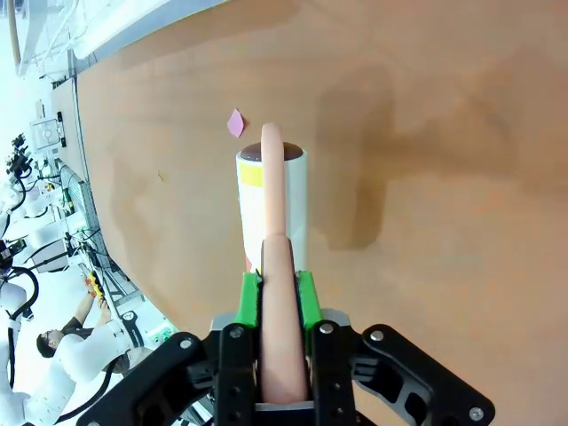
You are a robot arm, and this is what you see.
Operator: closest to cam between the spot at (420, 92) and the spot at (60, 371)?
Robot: The spot at (420, 92)
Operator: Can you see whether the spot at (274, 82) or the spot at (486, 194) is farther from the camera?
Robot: The spot at (274, 82)
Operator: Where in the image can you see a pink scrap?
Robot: (235, 123)
